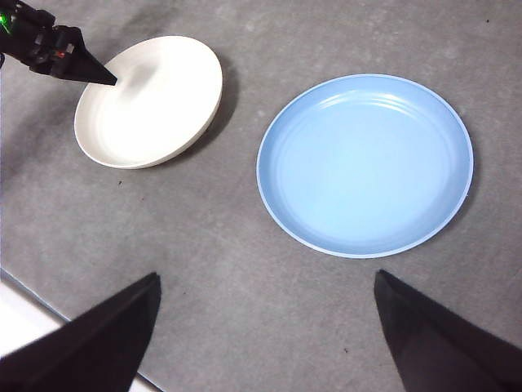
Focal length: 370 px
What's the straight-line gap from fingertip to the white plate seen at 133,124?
around 40.2 centimetres
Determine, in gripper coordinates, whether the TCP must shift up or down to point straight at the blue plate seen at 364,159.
down
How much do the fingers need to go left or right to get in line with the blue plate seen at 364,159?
right: 9.9 centimetres
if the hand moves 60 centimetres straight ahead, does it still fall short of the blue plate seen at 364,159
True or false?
false
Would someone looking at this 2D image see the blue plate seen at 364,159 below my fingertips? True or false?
false
